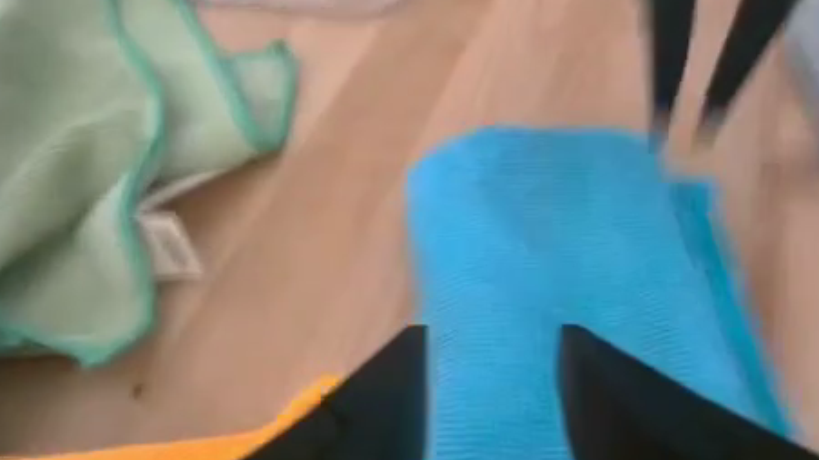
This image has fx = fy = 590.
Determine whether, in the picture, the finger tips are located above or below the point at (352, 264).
The finger tips appear below the point at (352, 264) in the picture.
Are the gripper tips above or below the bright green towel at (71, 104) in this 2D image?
The gripper tips appear below the bright green towel at (71, 104) in the 2D image.
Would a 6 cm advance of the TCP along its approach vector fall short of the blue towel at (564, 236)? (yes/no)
yes
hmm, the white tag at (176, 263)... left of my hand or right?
That's left.
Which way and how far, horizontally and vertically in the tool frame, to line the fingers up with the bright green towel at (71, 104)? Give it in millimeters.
To line the gripper up with the bright green towel at (71, 104) in its own frame, it should move 169 mm left and 30 mm up.
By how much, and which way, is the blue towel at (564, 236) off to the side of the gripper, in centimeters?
Roughly 3 cm right.
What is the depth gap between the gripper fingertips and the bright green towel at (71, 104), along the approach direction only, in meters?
Around 0.16 m to go.
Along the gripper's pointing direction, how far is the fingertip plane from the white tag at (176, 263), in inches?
Looks like 4 in.
